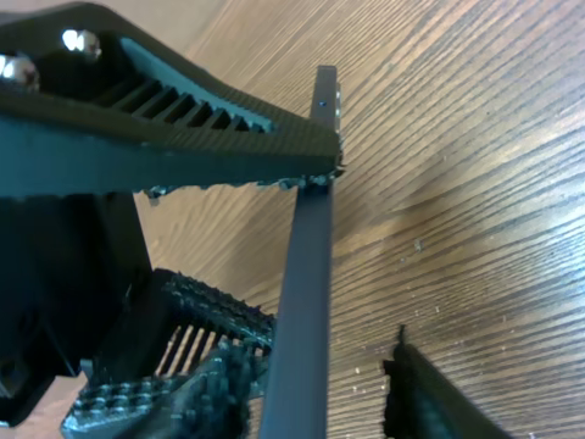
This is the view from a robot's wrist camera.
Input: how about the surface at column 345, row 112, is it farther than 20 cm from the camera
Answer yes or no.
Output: yes
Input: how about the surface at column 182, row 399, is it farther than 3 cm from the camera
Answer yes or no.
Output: yes
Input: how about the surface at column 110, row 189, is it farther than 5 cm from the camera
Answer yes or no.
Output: yes
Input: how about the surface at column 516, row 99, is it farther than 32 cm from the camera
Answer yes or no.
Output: no
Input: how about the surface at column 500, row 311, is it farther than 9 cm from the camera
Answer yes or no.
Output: yes
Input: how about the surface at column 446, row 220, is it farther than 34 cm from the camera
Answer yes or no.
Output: no
